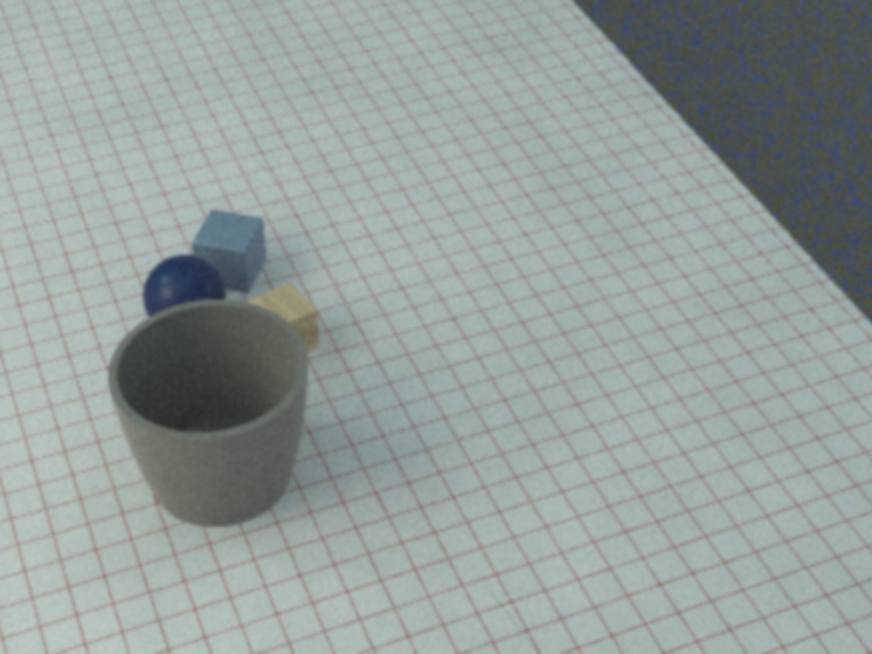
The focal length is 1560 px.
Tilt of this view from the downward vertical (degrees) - 47 deg
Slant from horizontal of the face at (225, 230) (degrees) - 0 deg
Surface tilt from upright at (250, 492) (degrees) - 11 deg
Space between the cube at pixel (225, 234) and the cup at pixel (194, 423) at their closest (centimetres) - 8.2 centimetres
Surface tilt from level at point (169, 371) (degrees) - 81 deg
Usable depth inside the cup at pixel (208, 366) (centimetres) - 6.2 centimetres
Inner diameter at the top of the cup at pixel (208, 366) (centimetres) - 7.7 centimetres
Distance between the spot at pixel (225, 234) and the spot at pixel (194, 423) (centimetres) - 11.2 centimetres
